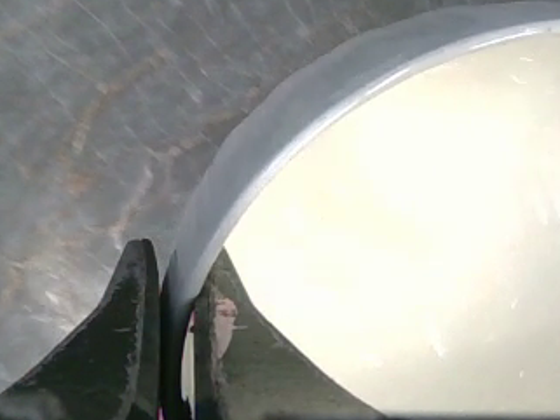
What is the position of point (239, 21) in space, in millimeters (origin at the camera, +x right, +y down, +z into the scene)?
(-18, -83, 327)

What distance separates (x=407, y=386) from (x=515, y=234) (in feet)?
0.141

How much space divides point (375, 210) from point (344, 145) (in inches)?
0.74

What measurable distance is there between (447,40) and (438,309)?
91 mm

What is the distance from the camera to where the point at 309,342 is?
0.174 m

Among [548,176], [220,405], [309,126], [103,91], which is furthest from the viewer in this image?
[103,91]

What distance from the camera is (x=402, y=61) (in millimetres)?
106

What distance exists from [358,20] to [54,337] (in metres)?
0.192

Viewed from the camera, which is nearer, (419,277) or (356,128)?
(356,128)

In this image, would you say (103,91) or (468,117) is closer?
(468,117)

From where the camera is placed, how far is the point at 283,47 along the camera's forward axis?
32.8 cm

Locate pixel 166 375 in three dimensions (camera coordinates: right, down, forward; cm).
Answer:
(-1.5, 2.2, 10.0)

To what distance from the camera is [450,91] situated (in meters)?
0.162

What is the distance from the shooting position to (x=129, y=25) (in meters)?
0.323

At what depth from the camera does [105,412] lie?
7.2 centimetres

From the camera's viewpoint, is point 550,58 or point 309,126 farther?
point 550,58

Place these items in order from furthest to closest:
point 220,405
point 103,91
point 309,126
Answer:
1. point 103,91
2. point 309,126
3. point 220,405

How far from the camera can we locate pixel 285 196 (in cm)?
16.3

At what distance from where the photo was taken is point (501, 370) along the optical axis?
183 millimetres

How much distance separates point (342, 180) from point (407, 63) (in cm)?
6.4

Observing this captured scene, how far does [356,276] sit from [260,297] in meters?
0.024

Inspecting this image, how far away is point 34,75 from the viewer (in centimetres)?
32.1

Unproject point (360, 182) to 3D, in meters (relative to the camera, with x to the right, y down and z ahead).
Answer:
(0.017, -0.006, 0.170)
